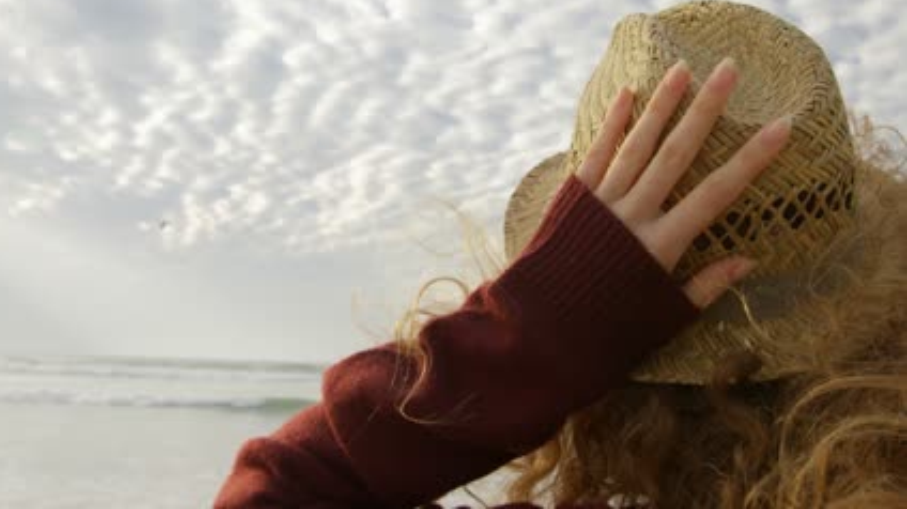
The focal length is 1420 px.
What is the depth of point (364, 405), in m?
0.926
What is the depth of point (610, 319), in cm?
84.4
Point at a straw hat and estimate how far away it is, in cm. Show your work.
Location: (766, 210)
Edge pixels: (694, 5), (775, 377)
Size in pixels = sqrt((775 - 694)^2 + (377 - 5)^2) = 381 px
Real size: about 23.0 cm
Depth = focal length * real size / size in pixels = 1420 * 23.0 / 381 = 85.7 cm
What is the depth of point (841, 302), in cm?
83.8
